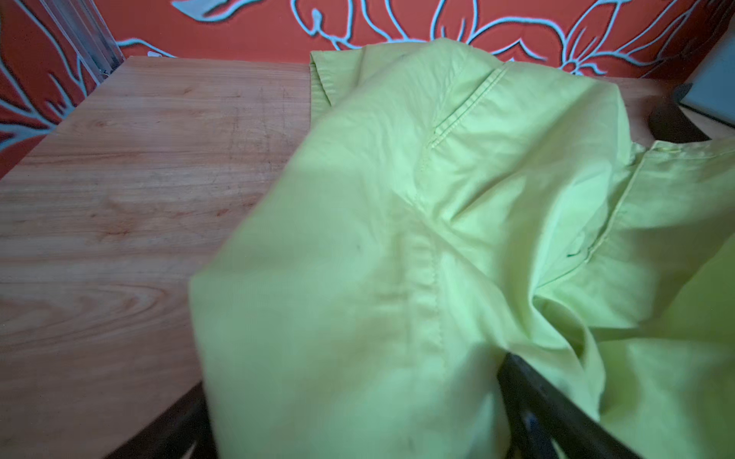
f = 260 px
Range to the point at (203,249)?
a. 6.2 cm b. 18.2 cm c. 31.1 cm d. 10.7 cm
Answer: b
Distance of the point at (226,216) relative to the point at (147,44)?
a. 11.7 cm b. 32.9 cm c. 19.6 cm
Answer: b
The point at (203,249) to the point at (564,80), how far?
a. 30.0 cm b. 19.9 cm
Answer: a
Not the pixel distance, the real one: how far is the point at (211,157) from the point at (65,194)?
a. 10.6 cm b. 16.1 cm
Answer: a
